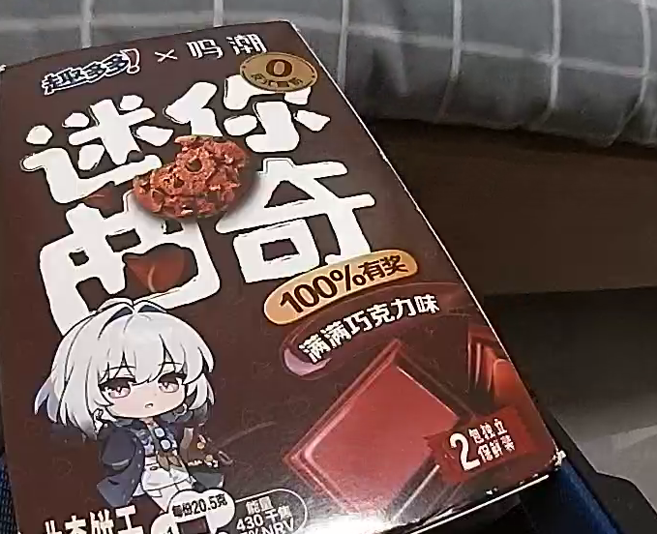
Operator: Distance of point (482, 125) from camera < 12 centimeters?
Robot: no
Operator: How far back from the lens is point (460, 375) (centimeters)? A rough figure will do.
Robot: 10 centimeters
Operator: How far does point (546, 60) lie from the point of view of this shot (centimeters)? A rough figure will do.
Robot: 23 centimeters
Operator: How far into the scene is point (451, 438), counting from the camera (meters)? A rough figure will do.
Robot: 0.09 meters
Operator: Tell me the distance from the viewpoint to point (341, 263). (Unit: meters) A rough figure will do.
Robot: 0.11 meters
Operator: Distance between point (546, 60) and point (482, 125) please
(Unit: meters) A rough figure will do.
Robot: 0.04 meters
